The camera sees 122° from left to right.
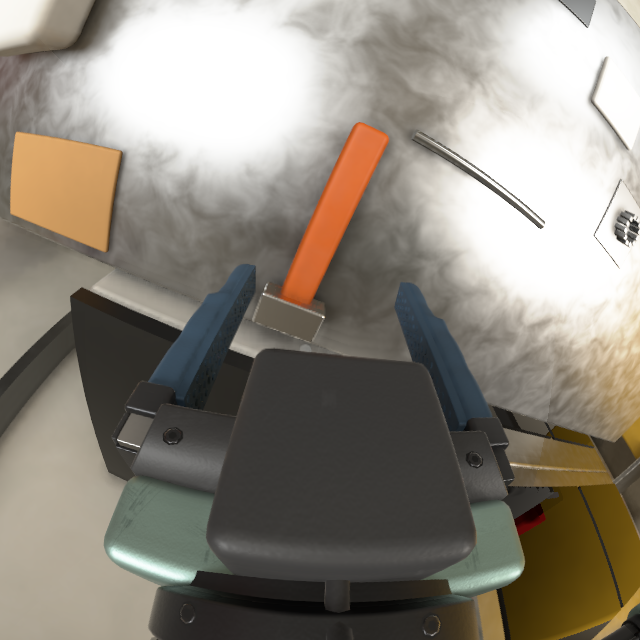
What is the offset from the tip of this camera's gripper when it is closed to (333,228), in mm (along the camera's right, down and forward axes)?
(12, -90, 179)

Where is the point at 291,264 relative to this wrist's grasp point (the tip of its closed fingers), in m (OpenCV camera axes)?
(-0.042, -0.054, 0.222)

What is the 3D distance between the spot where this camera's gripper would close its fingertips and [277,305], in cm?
22.9

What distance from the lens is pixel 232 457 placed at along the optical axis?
1.27 inches

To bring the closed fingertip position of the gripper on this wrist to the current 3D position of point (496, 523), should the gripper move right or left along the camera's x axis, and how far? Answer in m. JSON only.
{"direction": "right", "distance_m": 0.031}

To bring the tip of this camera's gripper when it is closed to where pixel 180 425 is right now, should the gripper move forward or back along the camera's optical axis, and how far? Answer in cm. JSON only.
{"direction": "back", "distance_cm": 10.9}

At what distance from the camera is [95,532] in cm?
47.1

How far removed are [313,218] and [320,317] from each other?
0.13m

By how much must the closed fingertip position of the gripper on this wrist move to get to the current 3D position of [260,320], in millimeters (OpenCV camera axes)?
(-85, 20, 234)

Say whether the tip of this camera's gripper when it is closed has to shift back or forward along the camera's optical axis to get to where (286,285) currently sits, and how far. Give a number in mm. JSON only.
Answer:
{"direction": "forward", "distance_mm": 221}

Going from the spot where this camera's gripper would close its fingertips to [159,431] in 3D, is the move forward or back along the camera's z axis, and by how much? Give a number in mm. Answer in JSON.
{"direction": "back", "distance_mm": 112}

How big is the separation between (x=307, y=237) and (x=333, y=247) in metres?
0.03

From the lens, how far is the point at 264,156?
0.34 metres

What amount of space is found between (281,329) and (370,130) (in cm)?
27.8

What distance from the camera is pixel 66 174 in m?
0.32

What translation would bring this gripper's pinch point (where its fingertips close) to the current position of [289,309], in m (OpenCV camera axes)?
(-0.044, 0.005, 0.224)

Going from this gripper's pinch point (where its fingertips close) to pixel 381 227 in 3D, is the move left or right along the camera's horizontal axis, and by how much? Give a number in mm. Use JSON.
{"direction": "right", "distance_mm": 78}

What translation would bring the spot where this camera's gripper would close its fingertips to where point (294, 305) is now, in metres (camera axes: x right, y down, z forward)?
(-0.037, 0.000, 0.222)

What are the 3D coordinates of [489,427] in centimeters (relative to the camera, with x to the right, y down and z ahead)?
(5.1, 3.2, 7.6)

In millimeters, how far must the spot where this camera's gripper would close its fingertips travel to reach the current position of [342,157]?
213
